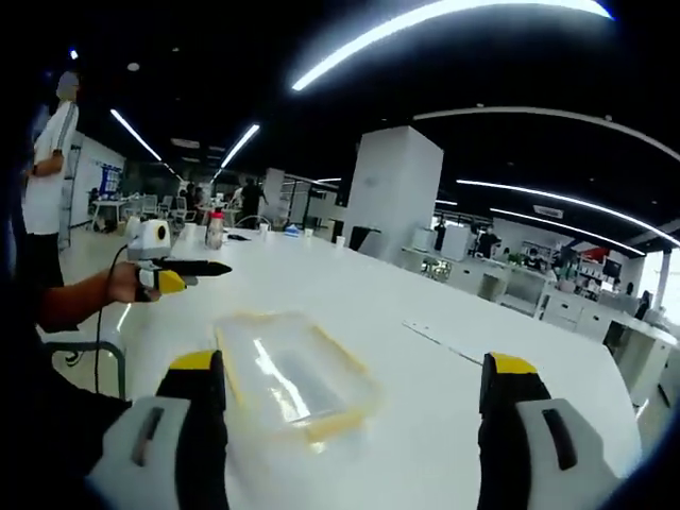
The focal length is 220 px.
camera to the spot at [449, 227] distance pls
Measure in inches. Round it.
96 inches

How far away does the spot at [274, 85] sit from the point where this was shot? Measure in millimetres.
2455 millimetres

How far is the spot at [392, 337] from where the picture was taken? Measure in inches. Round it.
18 inches

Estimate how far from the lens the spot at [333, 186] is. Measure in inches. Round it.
228 inches

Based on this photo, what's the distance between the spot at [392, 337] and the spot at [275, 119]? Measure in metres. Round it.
4.39 metres

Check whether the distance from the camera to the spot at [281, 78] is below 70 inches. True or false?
false

